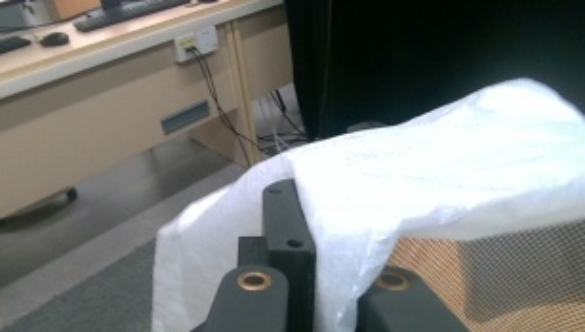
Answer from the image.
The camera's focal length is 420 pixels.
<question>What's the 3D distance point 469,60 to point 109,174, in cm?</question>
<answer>163 centimetres</answer>
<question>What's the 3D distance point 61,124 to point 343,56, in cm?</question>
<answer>98 centimetres</answer>
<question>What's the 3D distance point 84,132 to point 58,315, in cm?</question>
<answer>61 centimetres</answer>
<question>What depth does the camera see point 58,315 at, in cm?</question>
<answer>126 centimetres</answer>
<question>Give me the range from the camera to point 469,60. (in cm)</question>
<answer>134 centimetres</answer>
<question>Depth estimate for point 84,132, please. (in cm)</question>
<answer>132 centimetres</answer>
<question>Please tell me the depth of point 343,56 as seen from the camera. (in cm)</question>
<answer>151 centimetres</answer>
